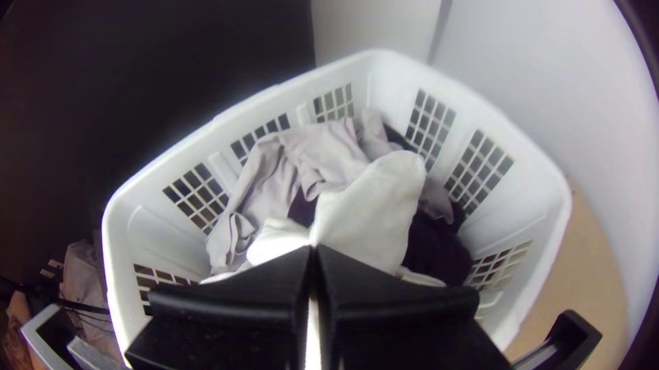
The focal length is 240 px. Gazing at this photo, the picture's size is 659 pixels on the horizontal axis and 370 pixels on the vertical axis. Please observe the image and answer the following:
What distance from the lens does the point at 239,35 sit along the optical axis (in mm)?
644

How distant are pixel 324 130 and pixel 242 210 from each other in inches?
7.51

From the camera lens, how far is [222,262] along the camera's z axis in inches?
12.35

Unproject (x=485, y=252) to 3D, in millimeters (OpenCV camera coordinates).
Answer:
(263, 111, 322)

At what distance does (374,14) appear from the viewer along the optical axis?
55.0 centimetres

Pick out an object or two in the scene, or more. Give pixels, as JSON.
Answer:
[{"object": "white cloth garment", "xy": [373, 213]}, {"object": "white plastic basket", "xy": [552, 185]}]

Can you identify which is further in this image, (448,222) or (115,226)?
(448,222)

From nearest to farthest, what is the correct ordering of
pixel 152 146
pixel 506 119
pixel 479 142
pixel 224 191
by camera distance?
pixel 506 119
pixel 479 142
pixel 224 191
pixel 152 146

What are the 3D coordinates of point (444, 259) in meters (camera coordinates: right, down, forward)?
(0.167, 0.105, 0.301)

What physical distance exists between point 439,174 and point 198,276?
0.485m

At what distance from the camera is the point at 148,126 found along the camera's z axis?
612mm

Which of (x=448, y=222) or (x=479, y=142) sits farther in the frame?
(x=448, y=222)

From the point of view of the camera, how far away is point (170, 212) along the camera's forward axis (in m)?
0.310

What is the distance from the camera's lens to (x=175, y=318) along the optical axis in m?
0.035

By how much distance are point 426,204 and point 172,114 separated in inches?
31.70

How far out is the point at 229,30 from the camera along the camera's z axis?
23.89 inches

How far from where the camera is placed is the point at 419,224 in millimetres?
327

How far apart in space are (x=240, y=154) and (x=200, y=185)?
8.0 cm
